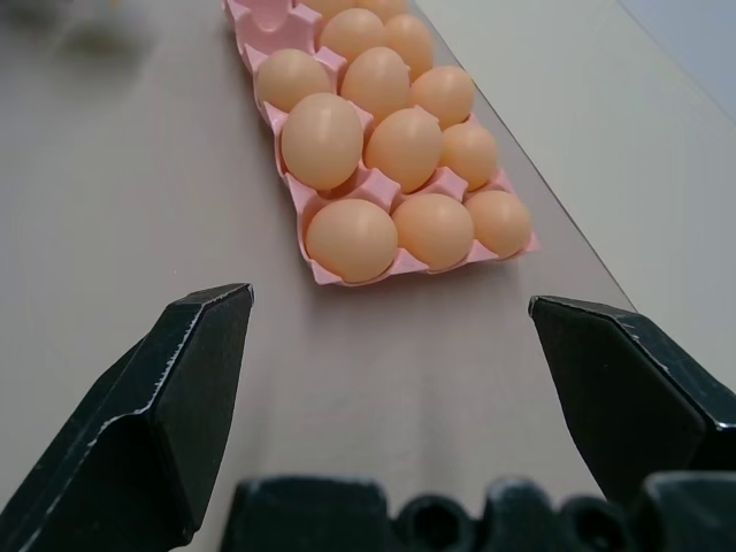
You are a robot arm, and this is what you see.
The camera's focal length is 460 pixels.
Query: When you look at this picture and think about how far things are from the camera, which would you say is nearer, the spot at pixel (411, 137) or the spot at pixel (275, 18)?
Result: Should be the spot at pixel (411, 137).
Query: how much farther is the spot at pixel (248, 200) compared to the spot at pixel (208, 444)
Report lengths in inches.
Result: 6.5 inches farther.
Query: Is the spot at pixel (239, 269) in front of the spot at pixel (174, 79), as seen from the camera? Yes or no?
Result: Yes.
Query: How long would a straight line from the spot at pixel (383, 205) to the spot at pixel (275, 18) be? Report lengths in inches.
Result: Roughly 6.0 inches in a straight line.
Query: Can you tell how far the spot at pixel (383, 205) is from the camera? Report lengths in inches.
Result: 8.8 inches, roughly.
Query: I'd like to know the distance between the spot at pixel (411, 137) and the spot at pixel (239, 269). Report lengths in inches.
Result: 4.3 inches
